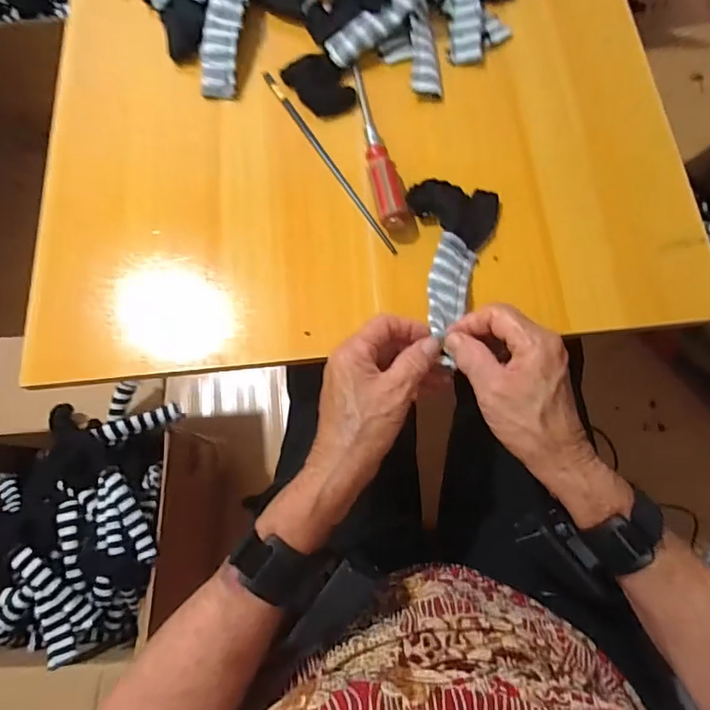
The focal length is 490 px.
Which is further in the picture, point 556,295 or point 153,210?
point 153,210

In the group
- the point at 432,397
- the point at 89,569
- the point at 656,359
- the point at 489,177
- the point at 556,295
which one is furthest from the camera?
the point at 656,359

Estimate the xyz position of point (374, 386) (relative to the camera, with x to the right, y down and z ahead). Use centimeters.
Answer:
(1.3, 2.0, 32.7)

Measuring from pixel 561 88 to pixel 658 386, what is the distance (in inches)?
24.15

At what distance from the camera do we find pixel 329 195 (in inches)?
18.06

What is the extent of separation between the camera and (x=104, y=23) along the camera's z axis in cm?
53.6

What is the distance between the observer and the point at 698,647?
0.285 m

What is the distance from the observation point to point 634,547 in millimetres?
294

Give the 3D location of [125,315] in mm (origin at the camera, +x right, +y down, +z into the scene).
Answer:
(-196, -35, 435)

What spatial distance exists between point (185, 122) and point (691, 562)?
55.5 cm

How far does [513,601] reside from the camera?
14.41 inches

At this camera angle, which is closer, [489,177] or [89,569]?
[489,177]

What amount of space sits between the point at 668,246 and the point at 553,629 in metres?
0.327

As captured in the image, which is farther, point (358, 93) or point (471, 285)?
point (358, 93)

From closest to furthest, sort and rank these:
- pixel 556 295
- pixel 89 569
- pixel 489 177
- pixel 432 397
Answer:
1. pixel 556 295
2. pixel 489 177
3. pixel 432 397
4. pixel 89 569

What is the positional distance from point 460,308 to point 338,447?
0.157 m

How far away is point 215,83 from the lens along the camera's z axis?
0.491 m

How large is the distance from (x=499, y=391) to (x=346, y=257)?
0.648ft

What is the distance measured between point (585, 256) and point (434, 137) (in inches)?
7.31

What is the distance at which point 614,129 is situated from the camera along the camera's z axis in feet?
1.470

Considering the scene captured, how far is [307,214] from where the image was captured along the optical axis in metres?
0.456

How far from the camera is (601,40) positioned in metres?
0.477

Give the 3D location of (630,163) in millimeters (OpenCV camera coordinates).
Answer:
(256, -178, 440)
